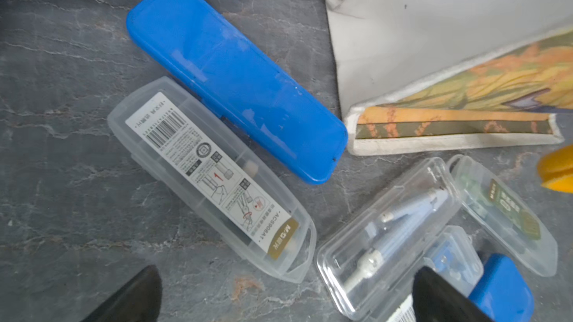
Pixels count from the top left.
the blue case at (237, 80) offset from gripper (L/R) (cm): left by 3.4
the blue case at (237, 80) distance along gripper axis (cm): 10.3
